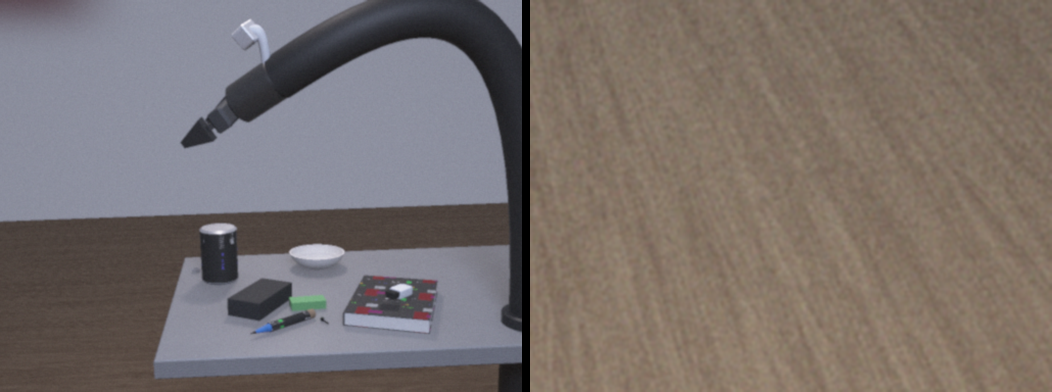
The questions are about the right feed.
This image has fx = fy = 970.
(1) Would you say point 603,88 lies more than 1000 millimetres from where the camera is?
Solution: yes
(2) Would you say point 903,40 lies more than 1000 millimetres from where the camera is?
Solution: yes
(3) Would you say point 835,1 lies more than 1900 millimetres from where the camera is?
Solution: yes
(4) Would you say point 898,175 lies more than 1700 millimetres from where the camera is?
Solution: yes
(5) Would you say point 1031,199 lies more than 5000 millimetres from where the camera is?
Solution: no
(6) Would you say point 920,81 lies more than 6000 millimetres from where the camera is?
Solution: no
